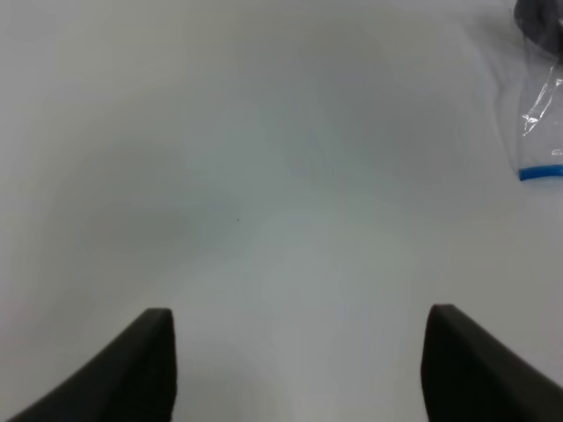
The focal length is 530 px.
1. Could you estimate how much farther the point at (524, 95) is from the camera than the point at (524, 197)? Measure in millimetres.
Depth difference is 70 millimeters.
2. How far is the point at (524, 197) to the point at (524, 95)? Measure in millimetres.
That's roughly 123 millimeters.
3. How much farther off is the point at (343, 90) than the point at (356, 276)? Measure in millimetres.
My estimate is 115 millimeters.
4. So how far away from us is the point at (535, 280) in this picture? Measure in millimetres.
383 millimeters.
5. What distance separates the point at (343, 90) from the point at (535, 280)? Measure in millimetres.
Around 234 millimeters, point to point.
